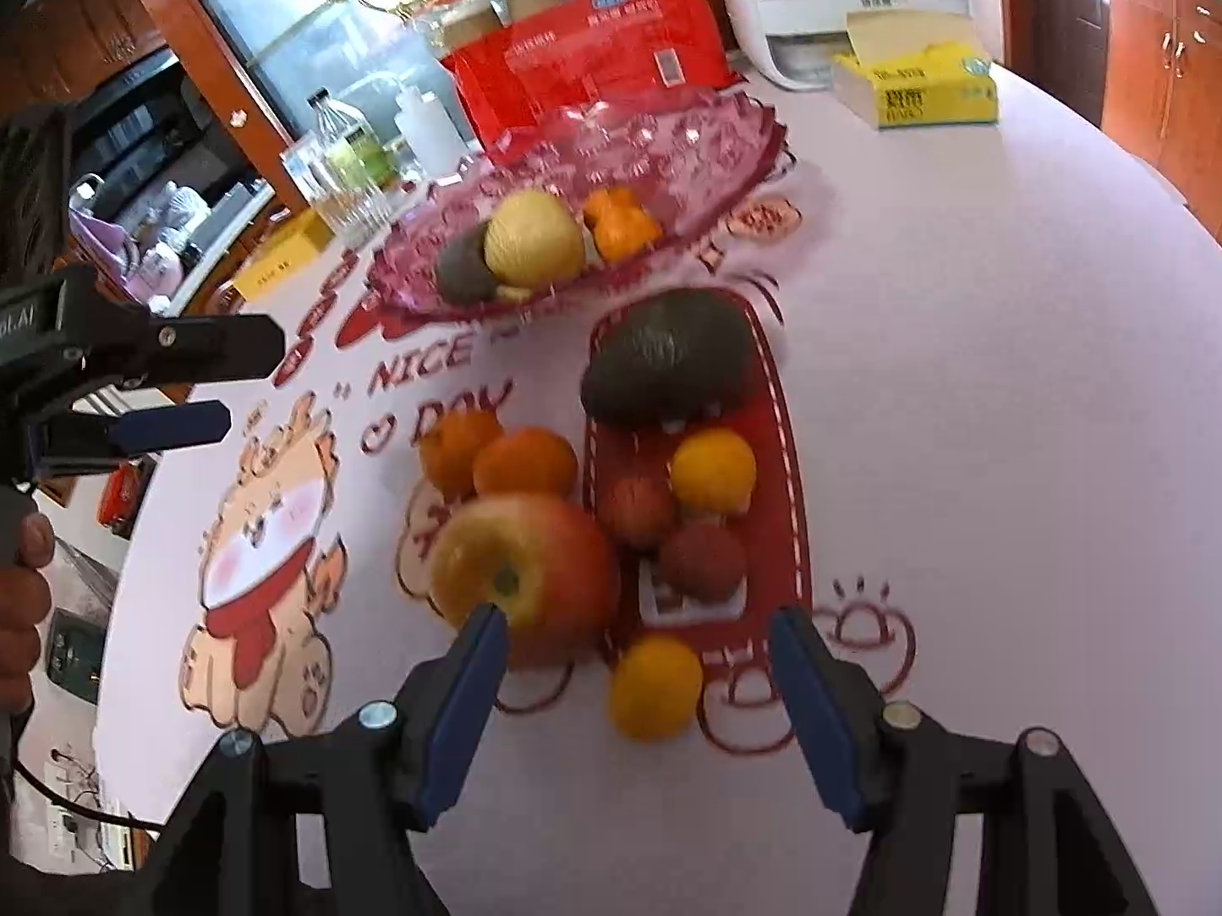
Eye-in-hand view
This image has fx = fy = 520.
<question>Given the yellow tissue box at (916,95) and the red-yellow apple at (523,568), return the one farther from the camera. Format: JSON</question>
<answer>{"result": "yellow tissue box"}</answer>
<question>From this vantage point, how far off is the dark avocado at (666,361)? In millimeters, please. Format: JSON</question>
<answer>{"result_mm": 201}</answer>
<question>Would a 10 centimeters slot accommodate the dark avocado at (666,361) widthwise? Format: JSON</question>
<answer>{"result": true}</answer>
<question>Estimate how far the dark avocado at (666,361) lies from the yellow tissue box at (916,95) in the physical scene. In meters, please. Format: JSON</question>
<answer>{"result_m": 0.360}</answer>
